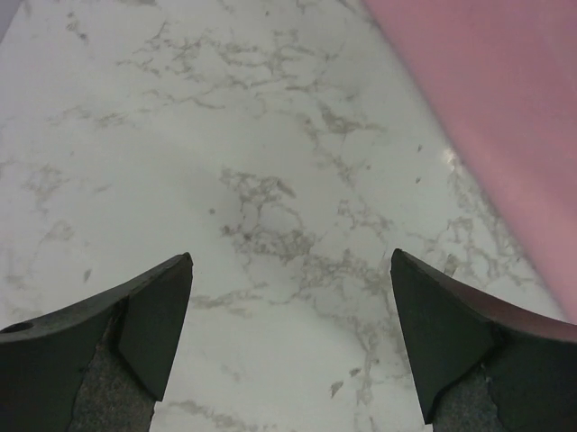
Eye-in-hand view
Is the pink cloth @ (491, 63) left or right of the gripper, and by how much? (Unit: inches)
5.3 inches to the right

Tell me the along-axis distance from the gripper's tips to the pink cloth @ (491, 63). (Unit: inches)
5.9 inches

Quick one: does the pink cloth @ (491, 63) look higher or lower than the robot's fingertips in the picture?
higher

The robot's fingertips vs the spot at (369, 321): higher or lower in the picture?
higher

